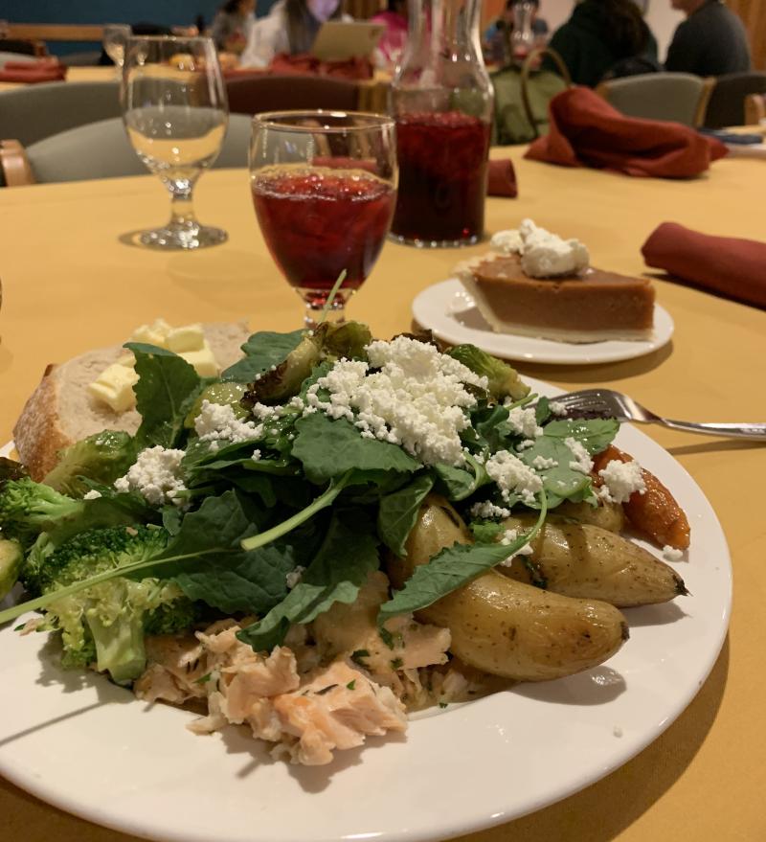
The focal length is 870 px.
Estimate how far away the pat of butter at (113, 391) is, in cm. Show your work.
Endpoints: (117, 362), (117, 414)
Actual size ≈ 2.4 cm
Apparent size = 414 − 362 = 52 px
Depth = focal length × actual size ÷ apparent size = 870 × 2.4 ÷ 52 = 40.2 cm
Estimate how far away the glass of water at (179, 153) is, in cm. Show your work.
Endpoints: (172, 35), (171, 251)
Actual size ≈ 16.1 cm
Apparent size = √((172 − 171)² + (251 − 35)²) = 216 px
Depth = focal length × actual size ÷ apparent size = 870 × 16.1 ÷ 216 = 64.8 cm
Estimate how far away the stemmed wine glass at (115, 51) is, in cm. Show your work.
Endpoints: (130, 26), (117, 77)
Actual size ≈ 10.1 cm
Apparent size = √((130 − 117)² + (77 − 26)²) = 53 px
Depth = focal length × actual size ÷ apparent size = 870 × 10.1 ÷ 53 = 165.8 cm
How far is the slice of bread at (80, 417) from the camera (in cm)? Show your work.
Endpoints: (13, 442), (246, 326)
Actual size ≈ 11.9 cm
Apparent size = √((246 − 13)² + (442 − 326)²) = 260 px
Depth = focal length × actual size ÷ apparent size = 870 × 11.9 ÷ 260 = 39.8 cm
